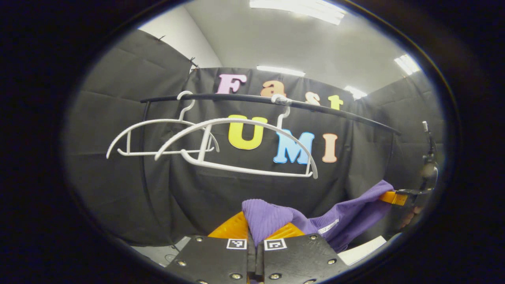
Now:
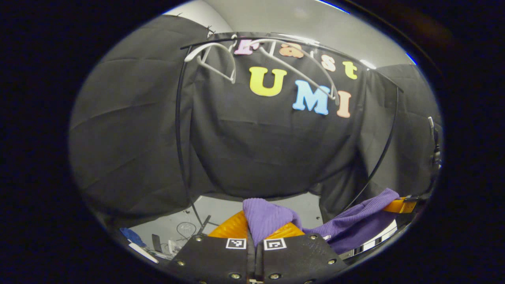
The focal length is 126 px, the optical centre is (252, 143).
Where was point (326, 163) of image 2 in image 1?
[313, 210]
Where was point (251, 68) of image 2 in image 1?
[230, 117]
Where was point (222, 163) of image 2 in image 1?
[203, 214]
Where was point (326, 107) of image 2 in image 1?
[310, 154]
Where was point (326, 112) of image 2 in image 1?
[310, 159]
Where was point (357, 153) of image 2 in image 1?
[345, 195]
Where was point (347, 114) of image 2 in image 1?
[333, 159]
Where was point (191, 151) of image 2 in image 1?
[172, 199]
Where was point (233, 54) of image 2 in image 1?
[213, 98]
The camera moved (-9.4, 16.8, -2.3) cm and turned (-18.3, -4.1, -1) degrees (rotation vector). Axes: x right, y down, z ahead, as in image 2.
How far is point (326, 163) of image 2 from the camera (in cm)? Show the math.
In image 1: (313, 210)
Lens distortion: too large to triangulate
Estimated depth ≈ 101.3 cm
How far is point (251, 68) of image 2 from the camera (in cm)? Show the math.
In image 1: (230, 117)
Lens distortion: too large to triangulate
Estimated depth ≈ 90.6 cm
